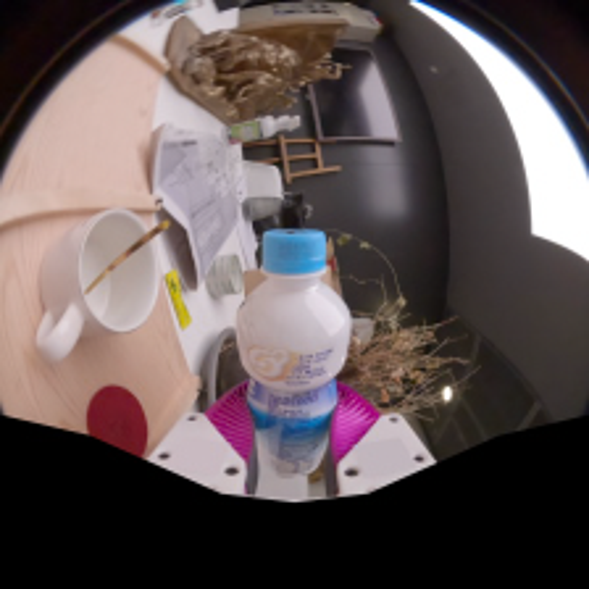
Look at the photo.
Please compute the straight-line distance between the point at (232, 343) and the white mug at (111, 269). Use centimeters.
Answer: They're about 32.6 centimeters apart.
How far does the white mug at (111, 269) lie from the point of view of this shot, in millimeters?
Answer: Somewhere near 129 millimeters.
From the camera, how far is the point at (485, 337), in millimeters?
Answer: 1775 millimeters, roughly.
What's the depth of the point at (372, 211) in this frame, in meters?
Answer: About 2.232 meters.
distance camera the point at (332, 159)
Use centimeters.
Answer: Roughly 204.1 centimeters from the viewpoint.
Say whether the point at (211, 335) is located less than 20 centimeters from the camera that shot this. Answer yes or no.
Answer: No.
